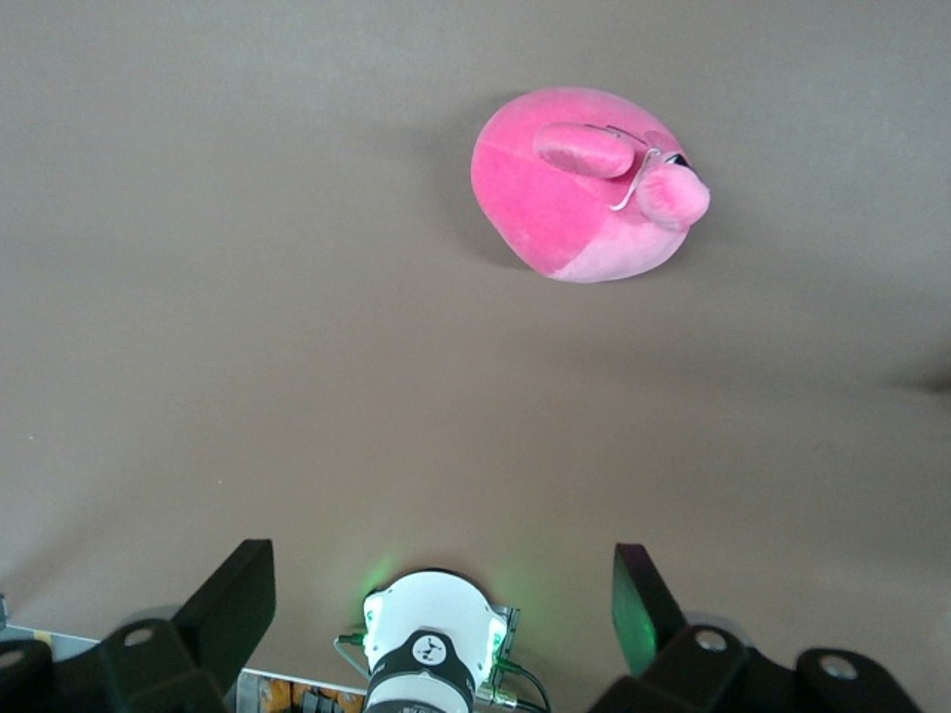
Please state the horizontal and vertical adjustment that aligns the gripper's axis with the floppy ear at x=583, y=149. [cm] Use a full sentence.
The lateral and vertical move bringing the gripper in line with the floppy ear at x=583, y=149 is 7.3 cm to the right and 17.5 cm up.
Looking down the gripper's axis, how far ahead of the tips is the floppy ear at x=583, y=149, in cm? Use a full sentence.
Along the gripper's pointing direction, the floppy ear at x=583, y=149 lies ahead of the fingertips by 20.0 cm.
State whether the pink toy at x=586, y=184 appears left or right of the gripper. Use a full sentence.
To bring the tool in line with the pink toy at x=586, y=184, nudge it right.
Depth reading at the pink toy at x=586, y=184, in cm? Use a full sentence.
The estimated depth of the pink toy at x=586, y=184 from the camera is 38.4 cm.
